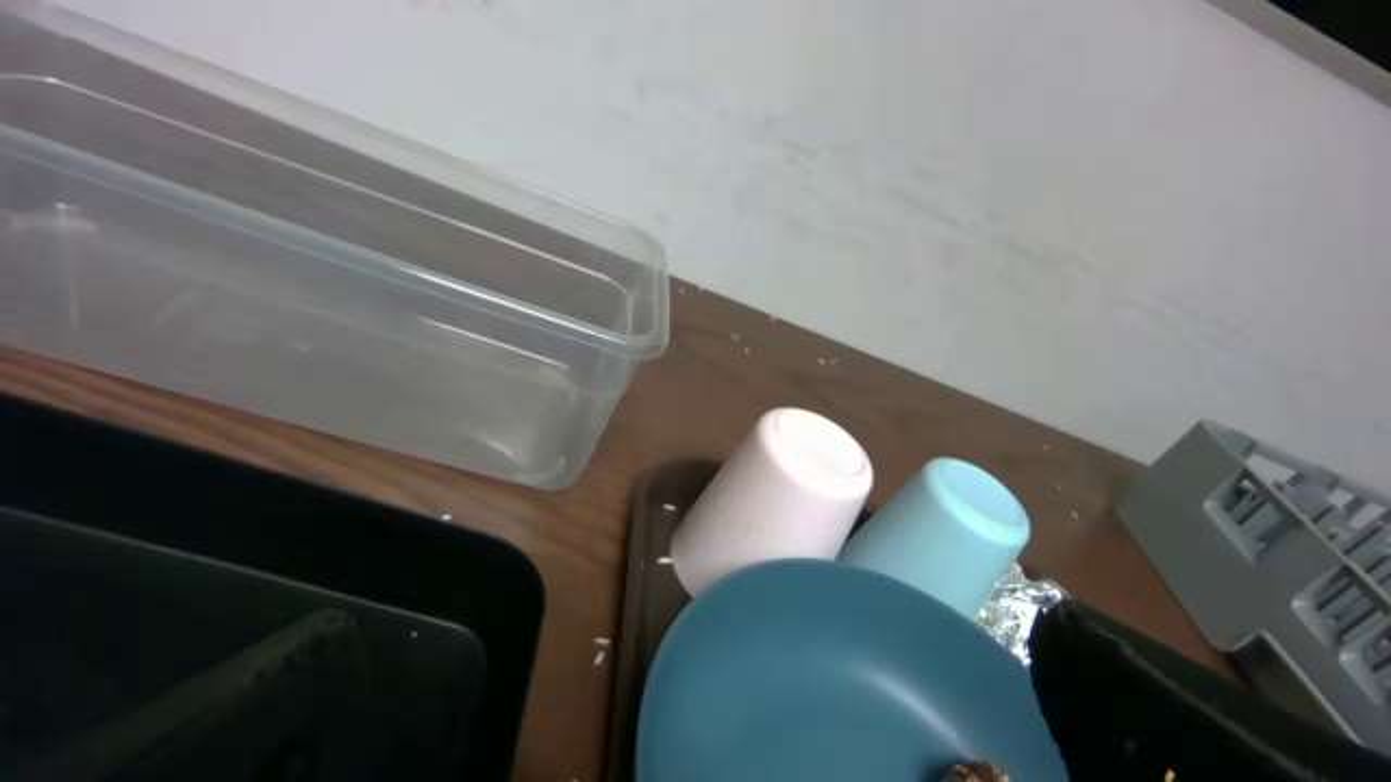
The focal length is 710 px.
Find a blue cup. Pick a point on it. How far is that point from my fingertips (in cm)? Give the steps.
Where the fingertips would meet: at (694, 642), depth ≈ 9.5 cm
Blue cup: at (944, 539), depth ≈ 31.5 cm
Forward = object depth - fingertip depth = 31.5 - 9.5 = 22.0 cm
Right of the fingertips ≈ 10.9 cm
Down from the fingertips ≈ 3.2 cm
Straight-line distance = √(forward² + right² + down²) = √(22.0² + 10.9² + 3.2²) = 24.8 cm
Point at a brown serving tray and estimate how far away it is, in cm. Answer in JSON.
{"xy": [668, 489], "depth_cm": 37.5}
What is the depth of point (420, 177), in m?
0.37
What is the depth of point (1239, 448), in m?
0.57
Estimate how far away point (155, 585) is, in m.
0.23
